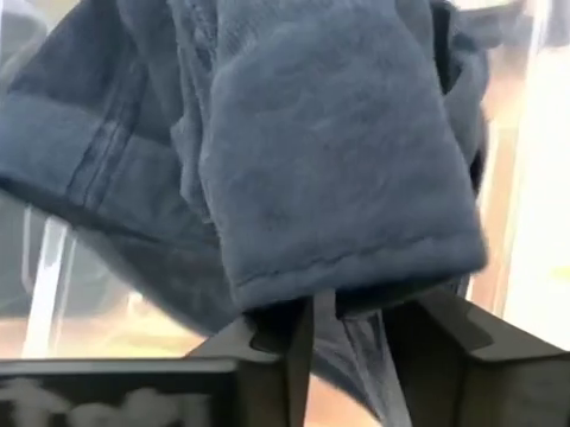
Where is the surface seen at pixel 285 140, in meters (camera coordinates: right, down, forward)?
(0.000, -0.015, 0.079)

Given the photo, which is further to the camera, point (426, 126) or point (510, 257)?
point (510, 257)

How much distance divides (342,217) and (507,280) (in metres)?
0.209

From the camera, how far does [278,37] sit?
3.22 inches

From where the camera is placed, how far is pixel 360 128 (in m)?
0.076

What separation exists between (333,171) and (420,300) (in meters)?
0.031

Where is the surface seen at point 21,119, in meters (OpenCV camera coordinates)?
(-0.079, -0.028, 0.122)

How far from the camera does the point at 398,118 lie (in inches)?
2.96

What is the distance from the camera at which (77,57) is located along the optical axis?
12.4 cm

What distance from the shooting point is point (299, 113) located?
7.9 cm

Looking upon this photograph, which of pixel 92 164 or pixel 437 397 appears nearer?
pixel 437 397

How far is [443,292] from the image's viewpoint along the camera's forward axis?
0.077m

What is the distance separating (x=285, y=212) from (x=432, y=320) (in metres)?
0.034

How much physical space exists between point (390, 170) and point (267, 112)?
0.091ft

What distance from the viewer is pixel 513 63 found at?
233mm

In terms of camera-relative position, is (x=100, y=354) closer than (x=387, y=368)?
No

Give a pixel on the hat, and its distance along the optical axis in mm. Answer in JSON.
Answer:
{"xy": [331, 155], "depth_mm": 77}

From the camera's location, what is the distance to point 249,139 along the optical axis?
0.266ft
